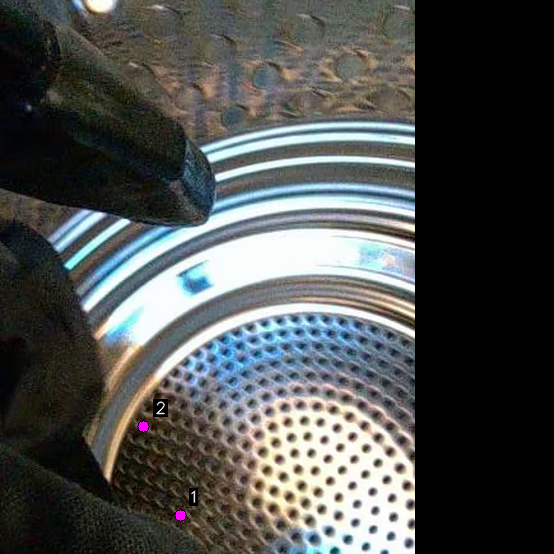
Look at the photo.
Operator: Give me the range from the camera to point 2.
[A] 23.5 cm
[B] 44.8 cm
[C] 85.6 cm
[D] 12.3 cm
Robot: B
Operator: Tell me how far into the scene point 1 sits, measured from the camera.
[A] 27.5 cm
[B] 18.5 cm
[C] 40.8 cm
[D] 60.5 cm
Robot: C
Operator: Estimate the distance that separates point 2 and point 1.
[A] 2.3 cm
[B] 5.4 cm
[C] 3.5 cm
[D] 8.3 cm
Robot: D
